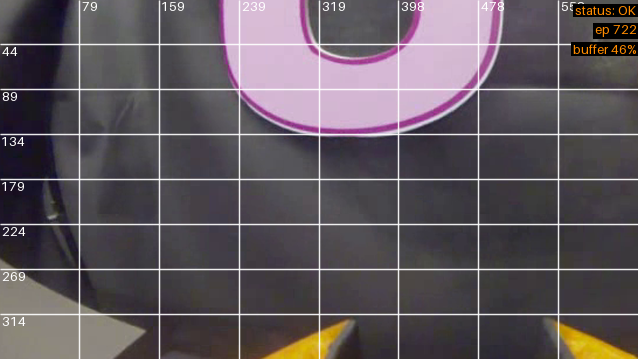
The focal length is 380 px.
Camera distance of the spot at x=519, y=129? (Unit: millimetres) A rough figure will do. 242 mm from the camera.
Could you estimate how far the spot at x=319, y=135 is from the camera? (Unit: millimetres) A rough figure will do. It's 300 mm away.
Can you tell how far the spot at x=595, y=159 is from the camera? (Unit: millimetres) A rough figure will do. Approximately 224 mm.
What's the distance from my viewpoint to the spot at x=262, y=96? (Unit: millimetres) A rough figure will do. It's about 308 mm away.
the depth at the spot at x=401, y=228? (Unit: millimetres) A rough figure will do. About 296 mm.
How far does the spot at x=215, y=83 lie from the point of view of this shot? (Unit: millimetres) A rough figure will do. Estimated at 326 mm.
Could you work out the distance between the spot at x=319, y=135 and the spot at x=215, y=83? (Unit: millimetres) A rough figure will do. ~114 mm
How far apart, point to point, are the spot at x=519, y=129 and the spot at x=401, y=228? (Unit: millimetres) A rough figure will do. I get 127 mm.
